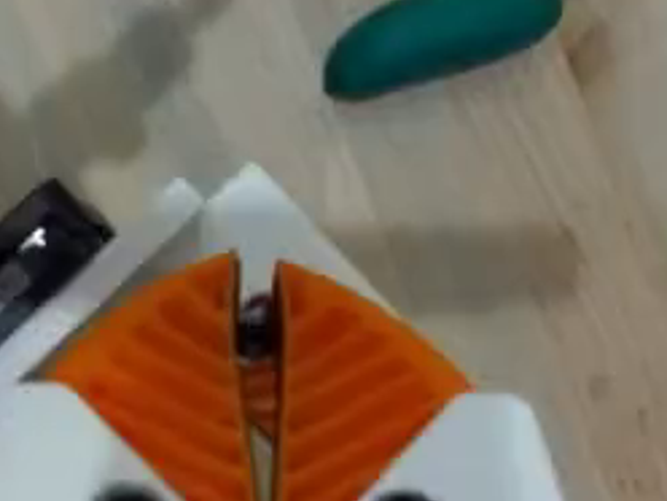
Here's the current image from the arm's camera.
**Question:** Kindly provide the distance between point (307,6) and the vegetable at (445,36).
[a] 2.4 in
[b] 5.1 in
[c] 3.5 in
**Answer:** a

**Question:** Where along the depth axis is the vegetable at (445,36), counting from the camera?
[a] 9.8 in
[b] 14.2 in
**Answer:** b

**Question:** Estimate the camera's range to point (558,103).
[a] 8.5 in
[b] 4.6 in
[c] 15.5 in
[d] 2.5 in
**Answer:** c

**Question:** From this vantage point, how far off is point (243,39)?
[a] 15.2 in
[b] 7.9 in
**Answer:** a

